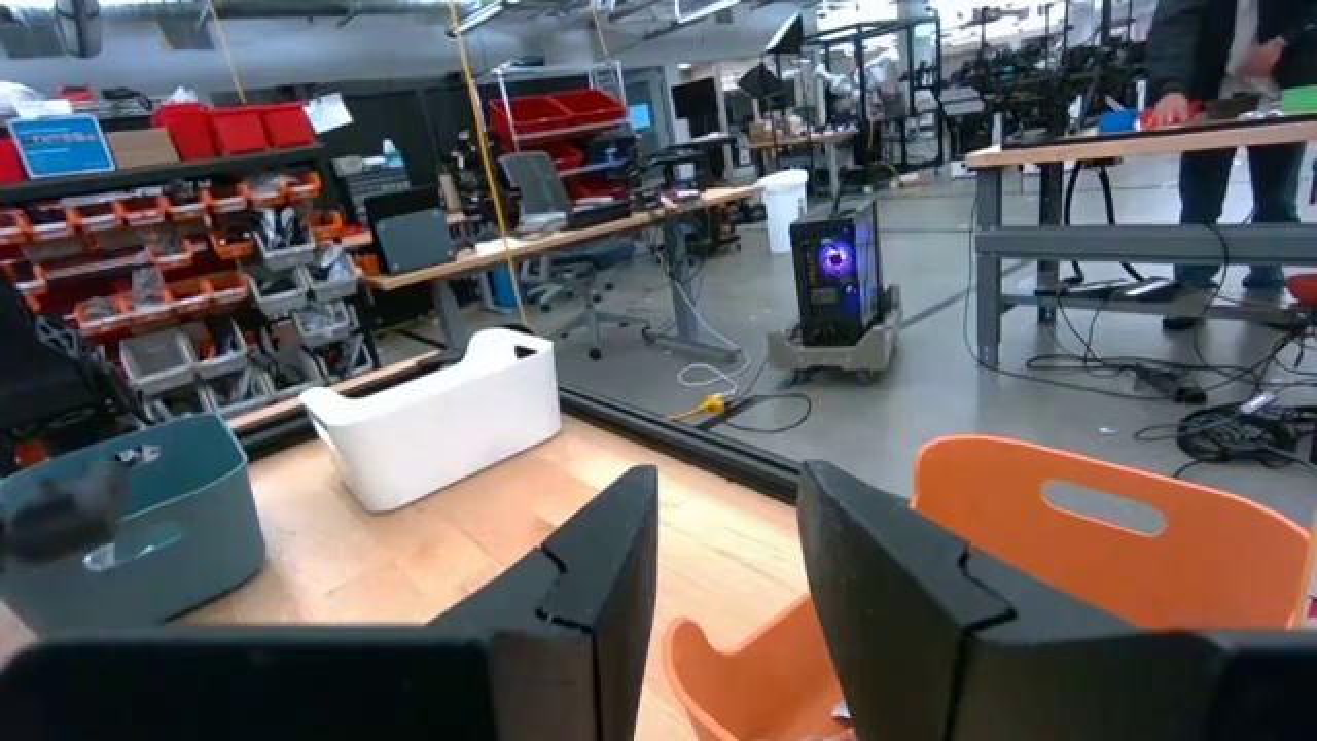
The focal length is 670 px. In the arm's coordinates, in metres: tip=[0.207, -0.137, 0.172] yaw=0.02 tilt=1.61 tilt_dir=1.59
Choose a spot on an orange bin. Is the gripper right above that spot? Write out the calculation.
Orange bin: at (1204, 575)
Spot straight below the gripper: below the image
Error right in the image ~ 0.175 m
Error up in the image ~ 0.119 m
Image right, in the arm's axes = (cos(yaw), sin(yaw)) = (cos(0.02), sin(0.02)) = (1.000, 0.020)
Image up, in the arm's axes = (-sin(yaw), cos(yaw)) = (-0.020, 1.000)
Move = error right * image right + error up * image up = 0.175 * (1.000, 0.020) + 0.119 * (-0.020, 1.000) = (0.173, 0.122) m
Goal = tip + move = (0.207, -0.137) + (0.173, 0.122) = (0.380, -0.015) m
Distance to move = sqrt(0.173**2 + 0.122**2) = 0.212 m
Lined up (within 0.02 m)? 0.212 >= 0.02, so no
